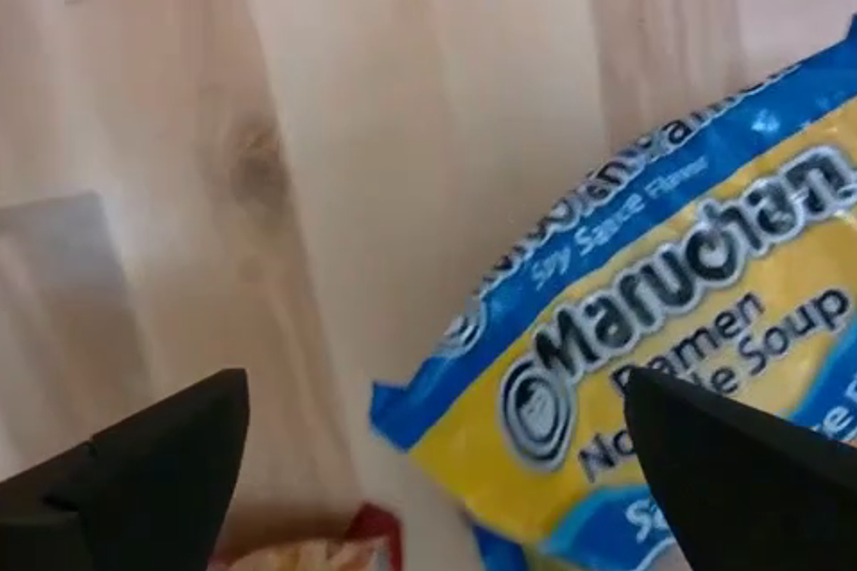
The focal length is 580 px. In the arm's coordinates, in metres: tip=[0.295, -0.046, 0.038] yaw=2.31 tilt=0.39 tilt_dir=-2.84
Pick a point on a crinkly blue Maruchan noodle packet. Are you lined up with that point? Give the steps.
Crinkly blue Maruchan noodle packet: at (711, 265)
Spot straight below the gripper: (429, 390)
Offset right in the image ~ 0.069 m
Offset up in the image ~ 0.025 m
Image right, in the arm's axes = (cos(yaw), sin(yaw)) = (cos(2.31), sin(2.31)) = (-0.674, 0.739)
Image up, in the arm's axes = (-sin(yaw), cos(yaw)) = (-0.739, -0.674)
Move = offset right * image right + offset up * image up = 0.069 * (-0.674, 0.739) + 0.025 * (-0.739, -0.674) = (-0.065, 0.034) m
Goal = tip + move = (0.295, -0.046) + (-0.065, 0.034) = (0.230, -0.012) m
Distance to move = sqrt((-0.065)**2 + 0.034**2) = 0.073 m
Lined up (within 0.02 m)? 0.073 >= 0.02, so no
